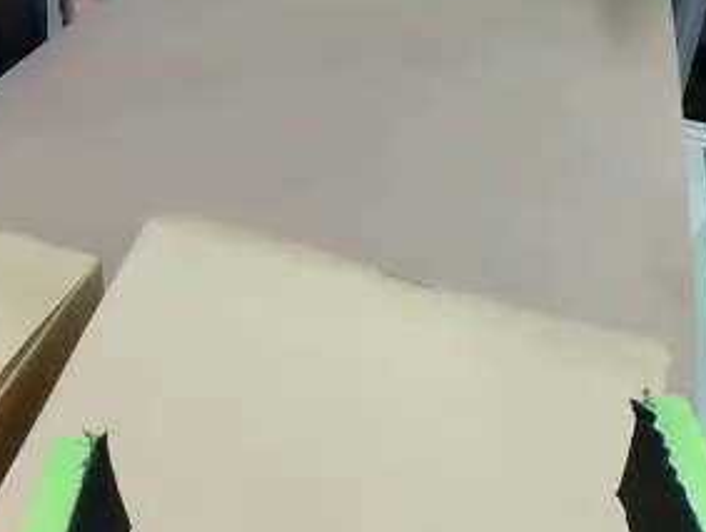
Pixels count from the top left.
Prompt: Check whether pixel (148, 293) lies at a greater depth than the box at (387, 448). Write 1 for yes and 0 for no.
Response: 1

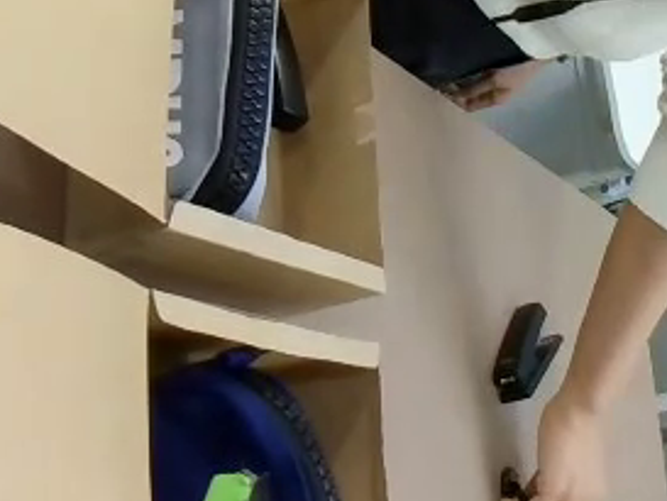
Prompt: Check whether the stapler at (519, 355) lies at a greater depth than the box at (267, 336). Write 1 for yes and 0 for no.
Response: 1

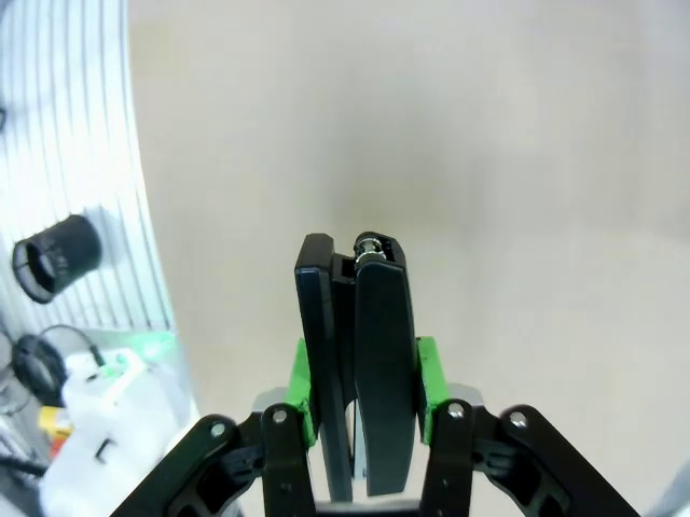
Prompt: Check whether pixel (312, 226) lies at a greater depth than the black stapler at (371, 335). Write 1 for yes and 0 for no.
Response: 1

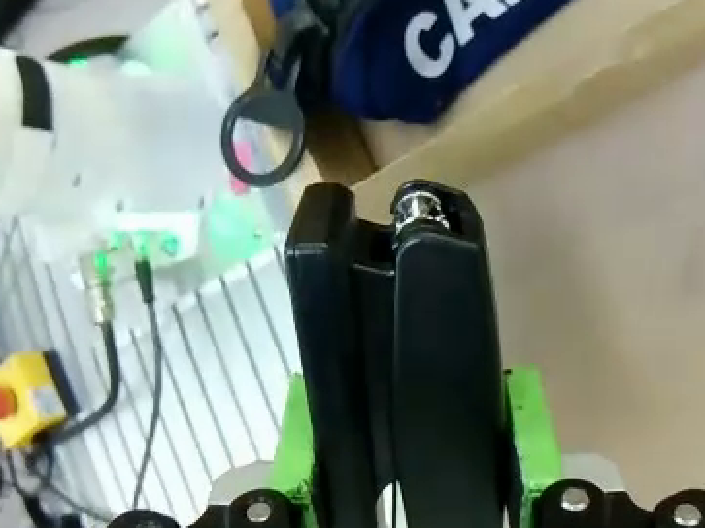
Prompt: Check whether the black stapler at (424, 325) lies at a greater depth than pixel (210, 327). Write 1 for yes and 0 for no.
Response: 0

